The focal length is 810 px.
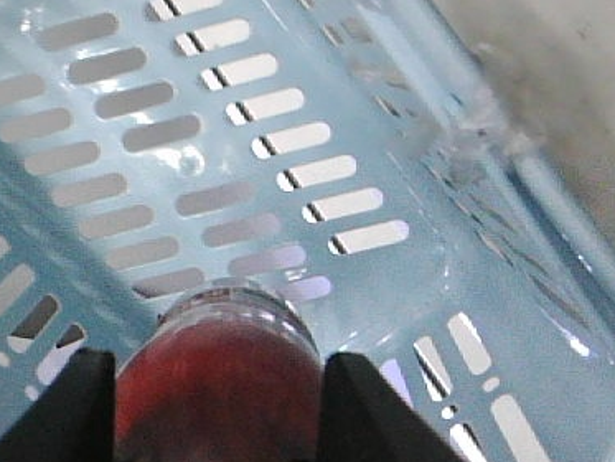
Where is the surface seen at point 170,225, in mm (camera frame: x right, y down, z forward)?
(-63, -3, 371)

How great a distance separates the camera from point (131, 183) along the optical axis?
370mm

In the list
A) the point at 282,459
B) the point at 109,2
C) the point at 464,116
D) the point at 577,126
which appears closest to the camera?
the point at 282,459

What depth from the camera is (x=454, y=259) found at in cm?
32.7

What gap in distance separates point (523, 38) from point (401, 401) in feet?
0.804

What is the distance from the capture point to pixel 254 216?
0.366 metres

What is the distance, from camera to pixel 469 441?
11.49 inches

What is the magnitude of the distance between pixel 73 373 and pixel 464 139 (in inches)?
4.77

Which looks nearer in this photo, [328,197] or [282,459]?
[282,459]

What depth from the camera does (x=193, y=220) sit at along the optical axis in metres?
0.370

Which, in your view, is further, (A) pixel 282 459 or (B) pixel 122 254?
(B) pixel 122 254

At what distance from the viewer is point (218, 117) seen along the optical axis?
1.183 feet

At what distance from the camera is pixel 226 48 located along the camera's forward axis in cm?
35.5

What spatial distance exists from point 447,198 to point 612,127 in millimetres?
62

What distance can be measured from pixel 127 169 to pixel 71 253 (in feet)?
0.151

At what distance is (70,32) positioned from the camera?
354 millimetres

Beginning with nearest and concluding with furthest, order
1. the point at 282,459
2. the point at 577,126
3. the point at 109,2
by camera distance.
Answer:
the point at 282,459, the point at 577,126, the point at 109,2

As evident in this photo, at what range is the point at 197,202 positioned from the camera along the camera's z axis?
0.368 meters

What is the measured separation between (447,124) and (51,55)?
0.736ft

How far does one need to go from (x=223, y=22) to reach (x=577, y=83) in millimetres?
145

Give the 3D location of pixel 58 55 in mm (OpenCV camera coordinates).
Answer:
(-112, -79, 359)

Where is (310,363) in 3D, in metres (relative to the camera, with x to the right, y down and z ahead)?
(0.000, 0.021, 0.131)
